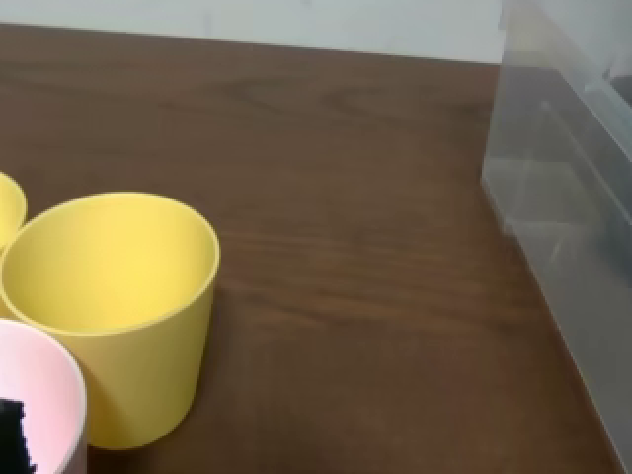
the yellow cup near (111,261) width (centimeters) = 6.3
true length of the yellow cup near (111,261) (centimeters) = 9.7
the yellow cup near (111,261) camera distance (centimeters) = 27.4
